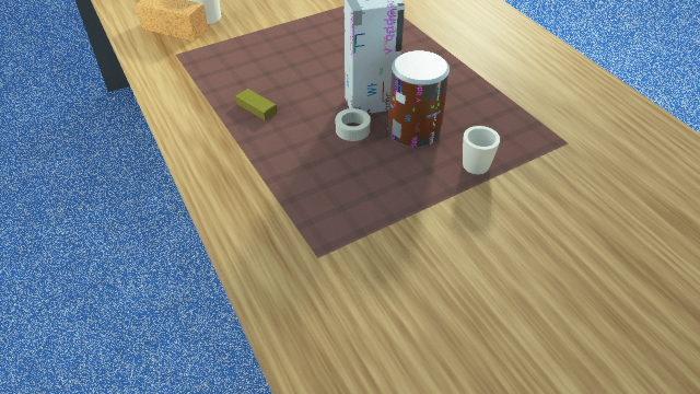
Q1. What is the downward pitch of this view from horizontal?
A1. 46°

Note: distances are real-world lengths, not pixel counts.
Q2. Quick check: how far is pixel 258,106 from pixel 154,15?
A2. 11.9 in

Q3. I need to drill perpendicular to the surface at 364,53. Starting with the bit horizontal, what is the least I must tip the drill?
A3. 0°

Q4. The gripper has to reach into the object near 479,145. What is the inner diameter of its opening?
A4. 1.4 in

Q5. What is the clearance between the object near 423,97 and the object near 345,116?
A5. 1.0 in

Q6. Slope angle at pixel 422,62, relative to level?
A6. 0°

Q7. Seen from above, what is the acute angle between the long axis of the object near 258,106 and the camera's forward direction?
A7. 49°

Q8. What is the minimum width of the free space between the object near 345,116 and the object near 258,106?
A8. 3.6 in

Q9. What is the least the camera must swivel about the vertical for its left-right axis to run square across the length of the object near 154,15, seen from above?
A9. 68°

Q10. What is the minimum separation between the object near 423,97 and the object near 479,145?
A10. 1.7 in

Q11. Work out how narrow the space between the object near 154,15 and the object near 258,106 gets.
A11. 7.6 in

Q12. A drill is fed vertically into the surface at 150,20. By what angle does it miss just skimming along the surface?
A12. 0°

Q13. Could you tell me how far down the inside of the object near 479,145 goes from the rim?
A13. 1.6 in

